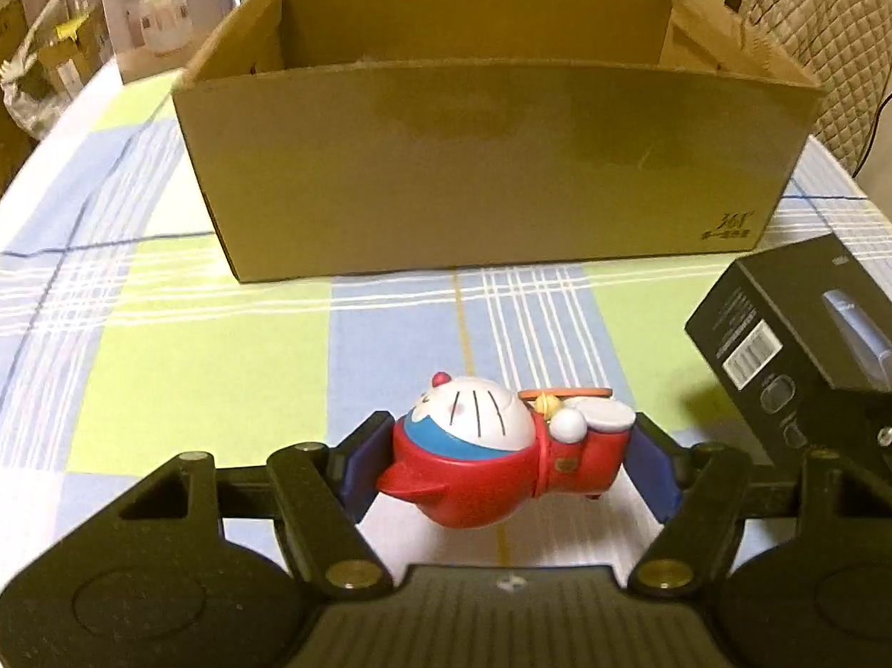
Determine the bigger item in real life: the brown cardboard box @ (447,107) or the shaver box @ (799,335).
A. the brown cardboard box
B. the shaver box

A

With an aperture of 5 centimeters, is the gripper wide enough for the red-and-white round cartoon toy @ (475,451)?
A. No
B. Yes

B

Horizontally in the photo, is the path from the red-and-white round cartoon toy @ (475,451) to the shaver box @ (799,335) to the right or to the left?
A. left
B. right

B

For reaching the brown cardboard box @ (447,107), does the shaver box @ (799,335) go up or down in the picture?
A. down
B. up

B

Is the red-and-white round cartoon toy @ (475,451) farther from the camera or closer to it than the brown cardboard box @ (447,107)?
A. farther
B. closer

B

Measured against the shaver box @ (799,335), does the brown cardboard box @ (447,107) sit left or right in the frame?
A. left
B. right

A

In the displayed image, does the shaver box @ (799,335) lie down or up relative to the red-and-white round cartoon toy @ (475,451)?
A. up
B. down

A

